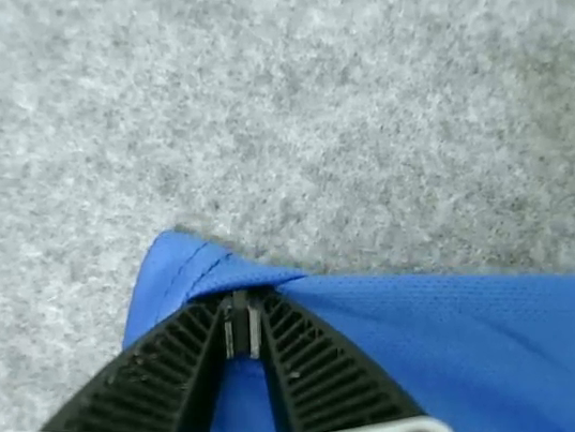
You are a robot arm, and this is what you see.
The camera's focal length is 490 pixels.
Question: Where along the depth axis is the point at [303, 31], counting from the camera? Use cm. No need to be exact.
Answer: 12 cm

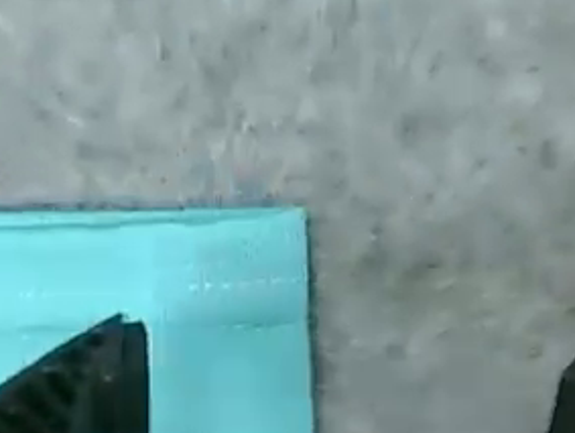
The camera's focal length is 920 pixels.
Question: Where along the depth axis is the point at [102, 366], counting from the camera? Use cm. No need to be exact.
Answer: 12 cm

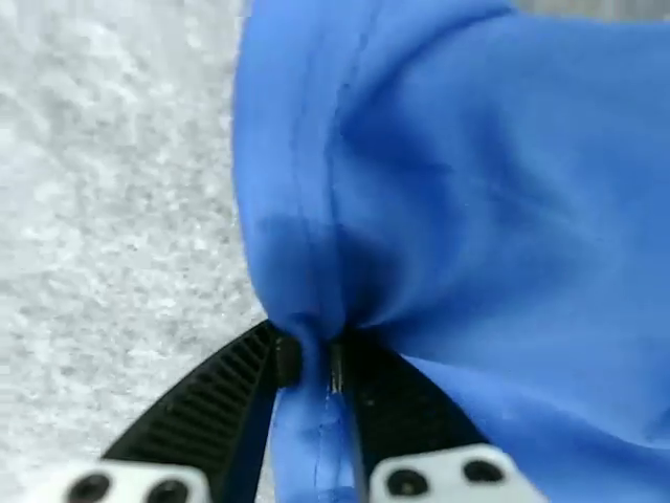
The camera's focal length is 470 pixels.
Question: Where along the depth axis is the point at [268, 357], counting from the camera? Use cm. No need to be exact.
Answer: 11 cm

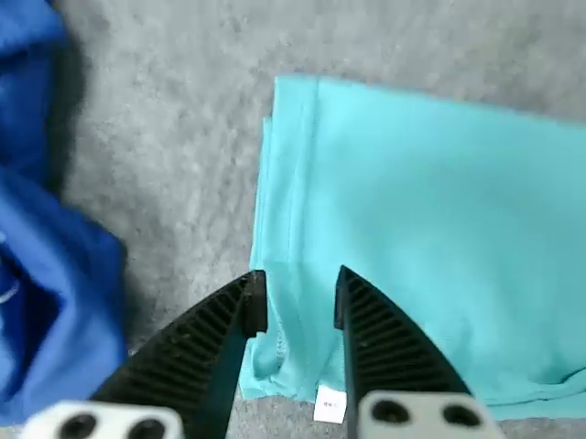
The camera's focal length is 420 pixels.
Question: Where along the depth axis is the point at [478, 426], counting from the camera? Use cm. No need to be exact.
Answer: 7 cm

